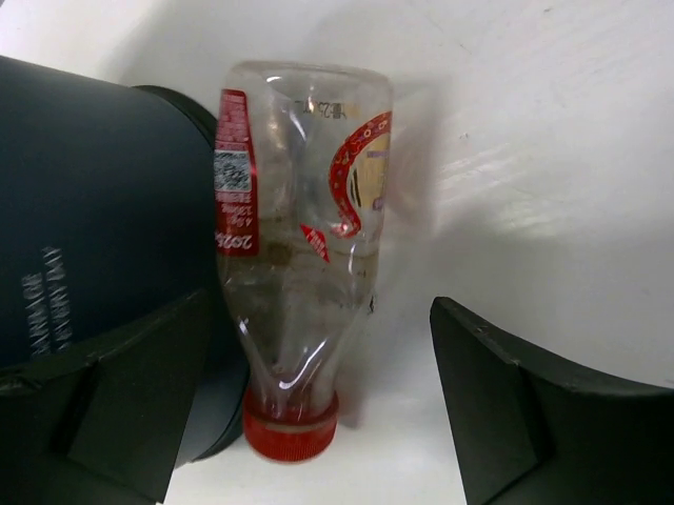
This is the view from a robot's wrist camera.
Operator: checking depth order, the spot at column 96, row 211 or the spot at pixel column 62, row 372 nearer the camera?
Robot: The spot at pixel column 62, row 372
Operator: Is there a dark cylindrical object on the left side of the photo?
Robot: Yes, there is a dark cylindrical object on the left.
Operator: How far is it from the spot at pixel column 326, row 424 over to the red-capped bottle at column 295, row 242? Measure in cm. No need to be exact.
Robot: 8 cm
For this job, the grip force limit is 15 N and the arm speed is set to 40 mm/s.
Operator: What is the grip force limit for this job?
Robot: The grip force limit is 15 N.
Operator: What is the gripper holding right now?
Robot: Nothing; its jaws are open.
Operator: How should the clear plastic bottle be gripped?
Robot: Grip it gently around its sides so that the thin plastic doesn't get crushed.
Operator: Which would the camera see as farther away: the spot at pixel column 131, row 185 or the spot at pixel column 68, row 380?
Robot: The spot at pixel column 131, row 185
